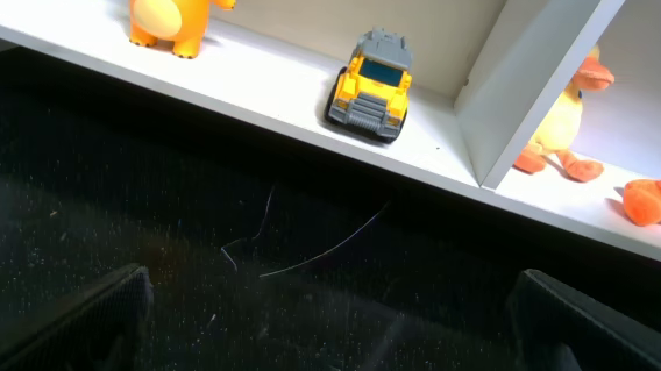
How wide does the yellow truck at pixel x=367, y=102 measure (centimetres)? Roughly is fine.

5 centimetres wide.

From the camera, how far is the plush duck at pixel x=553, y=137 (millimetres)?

I'd estimate 352 millimetres.

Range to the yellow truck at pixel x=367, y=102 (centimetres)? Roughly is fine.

28 centimetres from the camera.

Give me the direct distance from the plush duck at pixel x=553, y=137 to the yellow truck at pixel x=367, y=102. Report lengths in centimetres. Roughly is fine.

Around 20 centimetres.

